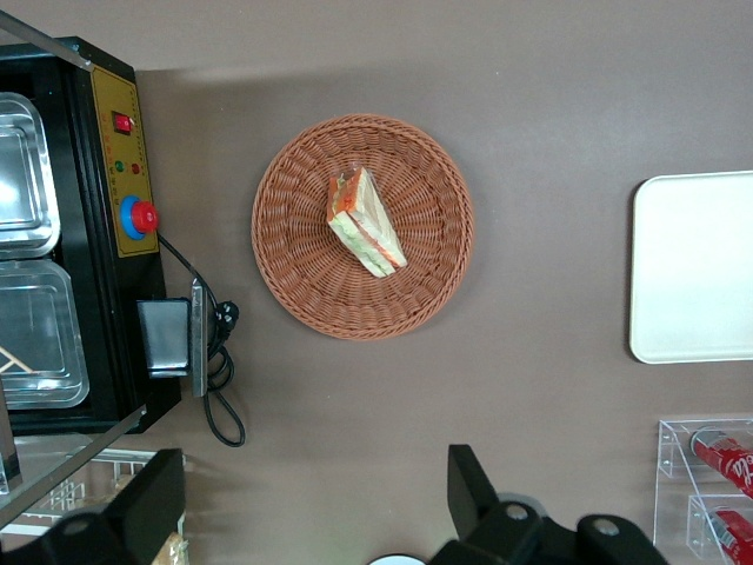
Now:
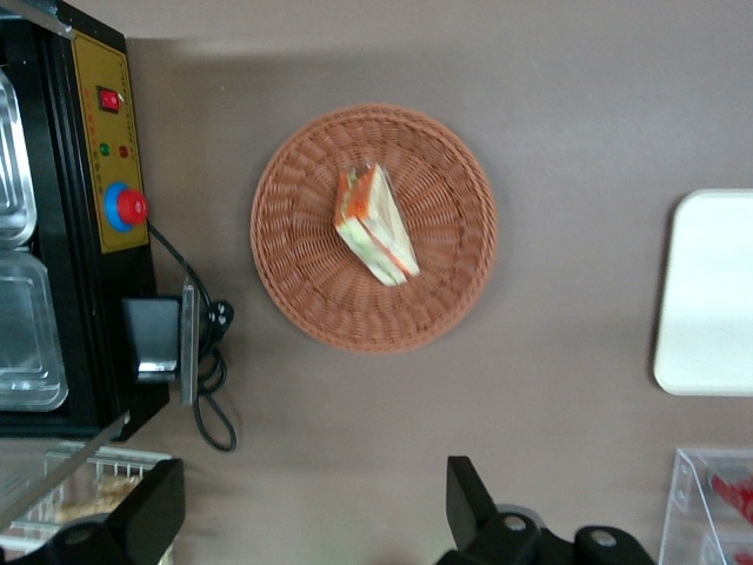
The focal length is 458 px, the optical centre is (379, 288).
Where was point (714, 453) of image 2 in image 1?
[694, 419]
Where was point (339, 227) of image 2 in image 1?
[330, 221]
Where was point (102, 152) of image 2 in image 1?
[118, 168]
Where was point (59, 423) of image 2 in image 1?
[81, 417]
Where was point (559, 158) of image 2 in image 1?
[526, 154]
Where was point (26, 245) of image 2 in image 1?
[50, 255]
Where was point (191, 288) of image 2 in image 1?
[199, 288]
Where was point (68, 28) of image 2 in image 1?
[88, 62]
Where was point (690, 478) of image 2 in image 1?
[673, 445]
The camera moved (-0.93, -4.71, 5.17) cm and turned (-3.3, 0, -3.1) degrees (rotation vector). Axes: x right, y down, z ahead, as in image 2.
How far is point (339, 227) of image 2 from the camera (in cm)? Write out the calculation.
Match in image 1: (330, 221)
Lens distortion: small
Without the rotation = (330, 221) rotated by (3.3, 0, 3.1) degrees = (334, 191)
Parallax in y = 191 - 227 = -36 px
Pixels from centre = 191 - 288 = -97 px
Depth = (focal length * move down - pixels from centre * move ahead) / parallax = (458 * (-4.71) - (-97) * 5.17) / (-36) = (-2157.18 - (-501.49)) / (-36) = -1655.69 / (-36) = 46.0 cm
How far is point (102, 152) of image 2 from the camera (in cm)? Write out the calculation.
Match in image 1: (118, 168)
Lens distortion: small
Without the rotation = (118, 168) rotated by (3.3, 0, 3.1) degrees = (121, 125)
Parallax in y = 125 - 152 = -27 px
Pixels from centre = 125 - 288 = -163 px
Depth = (focal length * move down - pixels from centre * move ahead) / parallax = (458 * (-4.71) - (-163) * 5.17) / (-27) = (-2157.18 - (-842.71)) / (-27) = -1314.47 / (-27) = 48.7 cm
